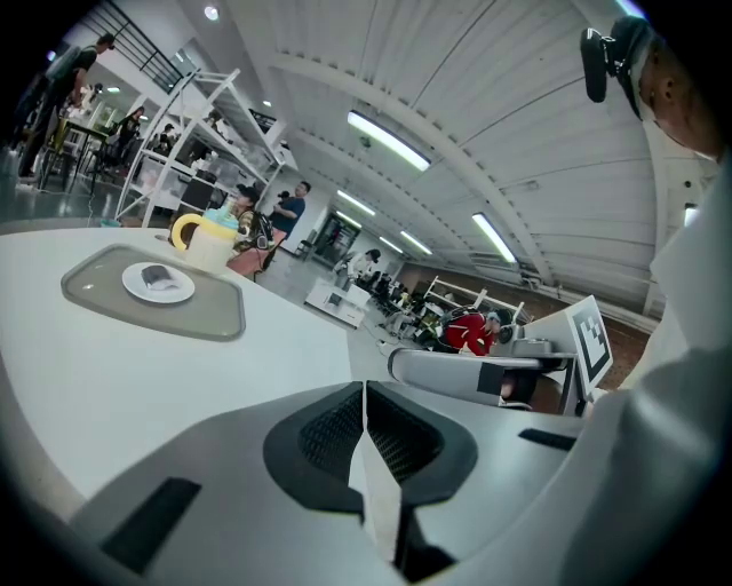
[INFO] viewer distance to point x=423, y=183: 9.2 feet
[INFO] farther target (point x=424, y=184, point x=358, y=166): Point x=358, y=166
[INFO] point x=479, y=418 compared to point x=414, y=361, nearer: Point x=479, y=418
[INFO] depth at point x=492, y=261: 11.6 feet
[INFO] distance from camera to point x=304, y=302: 9.1 feet
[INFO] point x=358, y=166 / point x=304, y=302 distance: 10.1 feet
